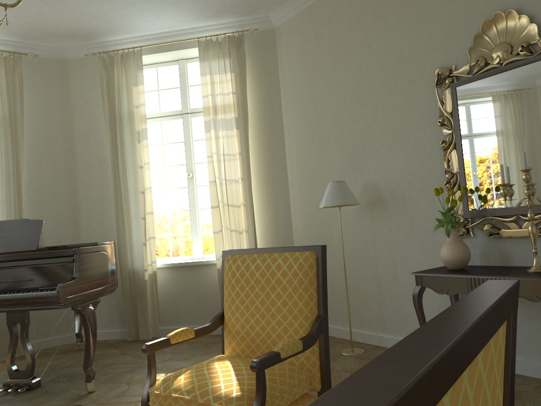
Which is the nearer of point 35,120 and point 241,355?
point 241,355

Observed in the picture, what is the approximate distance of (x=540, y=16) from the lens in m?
3.14

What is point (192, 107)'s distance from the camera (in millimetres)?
5934

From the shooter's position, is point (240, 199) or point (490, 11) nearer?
point (490, 11)

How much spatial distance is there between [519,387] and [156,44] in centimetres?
492

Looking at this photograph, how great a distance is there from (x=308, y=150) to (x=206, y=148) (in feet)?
3.88

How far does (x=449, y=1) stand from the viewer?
367cm

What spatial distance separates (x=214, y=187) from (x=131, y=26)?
2.07 m

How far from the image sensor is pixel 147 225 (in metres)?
5.44

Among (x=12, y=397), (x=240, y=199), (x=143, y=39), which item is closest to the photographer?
(x=12, y=397)

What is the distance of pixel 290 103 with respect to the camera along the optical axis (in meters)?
5.30

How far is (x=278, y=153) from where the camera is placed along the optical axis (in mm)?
5422

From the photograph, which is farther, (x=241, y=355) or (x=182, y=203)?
(x=182, y=203)

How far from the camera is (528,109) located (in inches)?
125

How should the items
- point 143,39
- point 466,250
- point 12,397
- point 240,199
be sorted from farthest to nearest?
point 143,39 > point 240,199 > point 12,397 > point 466,250

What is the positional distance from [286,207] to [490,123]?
2.52 metres

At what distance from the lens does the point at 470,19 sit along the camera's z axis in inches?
139

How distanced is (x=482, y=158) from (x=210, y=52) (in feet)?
10.8

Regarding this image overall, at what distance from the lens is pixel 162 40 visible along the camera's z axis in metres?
5.64

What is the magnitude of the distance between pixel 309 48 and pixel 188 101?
1753 millimetres

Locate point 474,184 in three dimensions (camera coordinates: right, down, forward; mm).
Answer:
(1527, -141, 3512)

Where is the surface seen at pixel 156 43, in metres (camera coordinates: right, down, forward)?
(-1.39, -1.93, 5.68)

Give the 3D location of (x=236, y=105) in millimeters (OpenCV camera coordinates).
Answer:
(-382, -1109, 5330)
